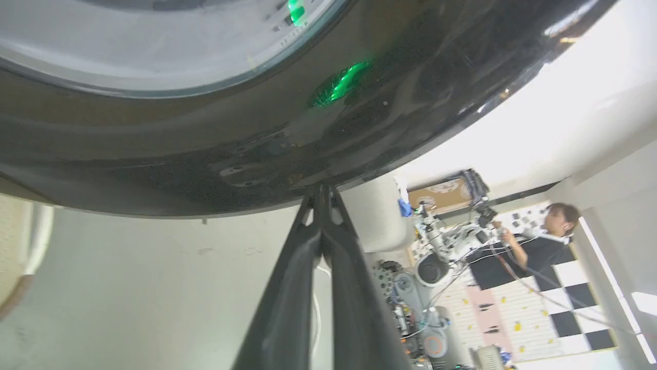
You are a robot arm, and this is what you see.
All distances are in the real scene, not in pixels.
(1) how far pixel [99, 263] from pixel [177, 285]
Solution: about 162 millimeters
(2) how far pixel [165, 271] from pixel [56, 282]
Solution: about 186 millimeters
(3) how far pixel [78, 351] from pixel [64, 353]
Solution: about 19 millimeters
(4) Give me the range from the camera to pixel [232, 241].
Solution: about 739 millimeters
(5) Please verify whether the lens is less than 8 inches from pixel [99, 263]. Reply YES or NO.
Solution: NO
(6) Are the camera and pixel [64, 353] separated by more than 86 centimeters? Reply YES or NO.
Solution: NO
